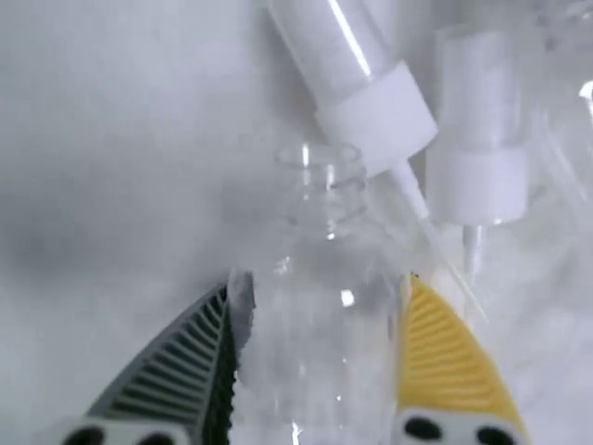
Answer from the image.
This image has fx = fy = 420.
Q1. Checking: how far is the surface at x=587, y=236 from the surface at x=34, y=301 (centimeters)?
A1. 15.6 cm

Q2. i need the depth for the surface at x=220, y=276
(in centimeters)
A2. 11.8 cm

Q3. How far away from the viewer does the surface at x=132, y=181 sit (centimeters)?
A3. 10.7 cm

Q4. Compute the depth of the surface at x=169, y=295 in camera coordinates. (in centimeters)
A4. 12.0 cm

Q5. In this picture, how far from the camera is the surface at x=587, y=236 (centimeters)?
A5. 11.5 cm

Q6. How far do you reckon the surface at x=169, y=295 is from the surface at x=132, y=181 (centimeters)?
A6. 3.4 cm

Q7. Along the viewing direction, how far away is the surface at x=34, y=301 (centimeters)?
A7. 12.0 cm

